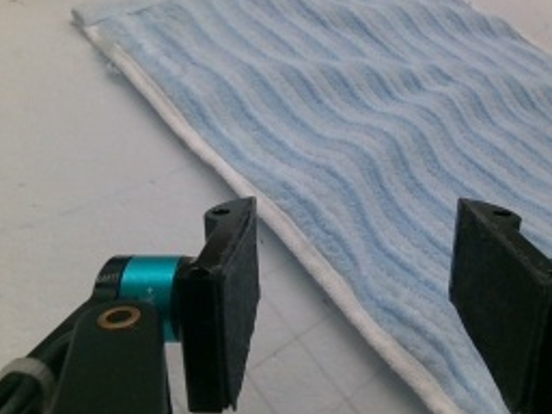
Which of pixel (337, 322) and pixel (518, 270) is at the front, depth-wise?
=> That would be pixel (518, 270).
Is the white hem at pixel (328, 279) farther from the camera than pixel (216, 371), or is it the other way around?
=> The white hem at pixel (328, 279) is further.
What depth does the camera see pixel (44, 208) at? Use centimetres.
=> The depth is 16.6 centimeters.
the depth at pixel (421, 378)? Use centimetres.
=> Maybe 14.1 centimeters.
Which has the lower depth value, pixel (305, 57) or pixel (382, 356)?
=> Pixel (382, 356) is closest.
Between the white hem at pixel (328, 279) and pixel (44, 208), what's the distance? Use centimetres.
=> Straight line: 10.1 centimeters.
